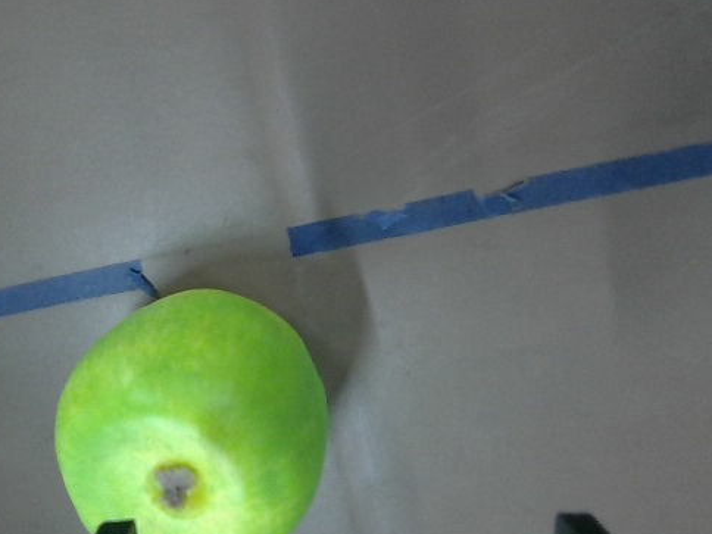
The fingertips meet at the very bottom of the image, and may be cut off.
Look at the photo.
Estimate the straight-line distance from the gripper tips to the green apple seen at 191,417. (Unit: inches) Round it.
About 2in
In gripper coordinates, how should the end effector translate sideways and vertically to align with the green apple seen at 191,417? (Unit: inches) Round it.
1in left; 1in up
